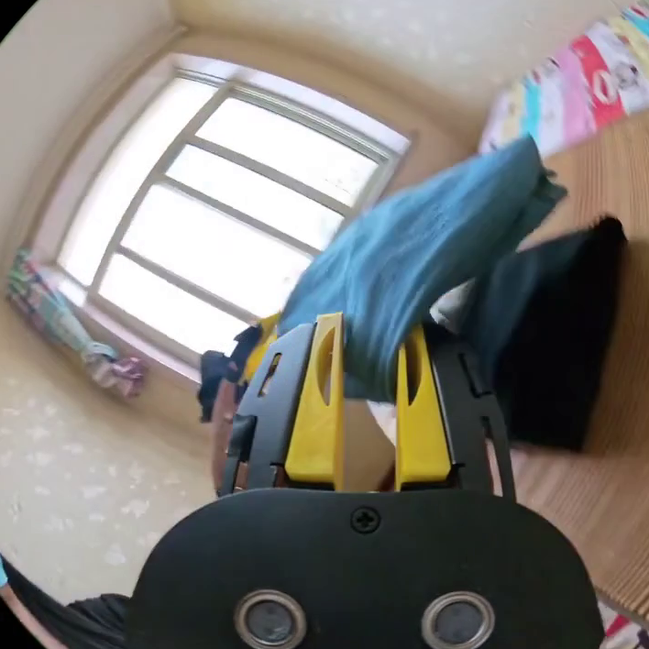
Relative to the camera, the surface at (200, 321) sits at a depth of 1.61 m.
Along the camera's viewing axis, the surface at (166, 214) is 1.55 m out.
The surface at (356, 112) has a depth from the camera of 1.36 m.
